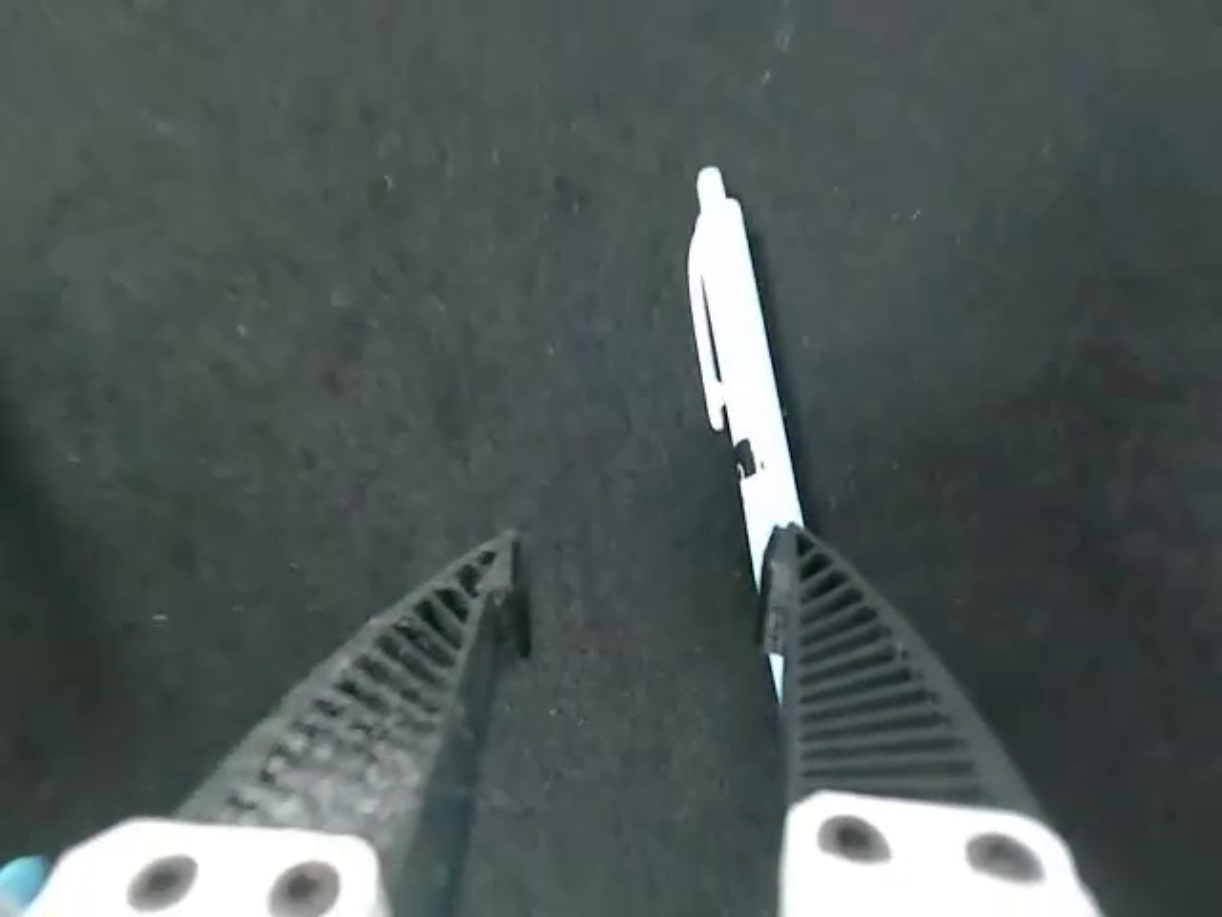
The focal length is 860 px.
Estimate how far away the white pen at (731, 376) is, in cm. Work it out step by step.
Physical span ≈ 1.5 cm
Endpoints: (703, 382), (772, 368)
Span in the image = √((772 − 703)² + (382 − 368)²) = 70 px
Distance = focal length × physical span / span in the image = 860 × 1.5 / 70 = 18.4 cm
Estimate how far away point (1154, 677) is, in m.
0.17
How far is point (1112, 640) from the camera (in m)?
0.17
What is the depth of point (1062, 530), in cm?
17.3
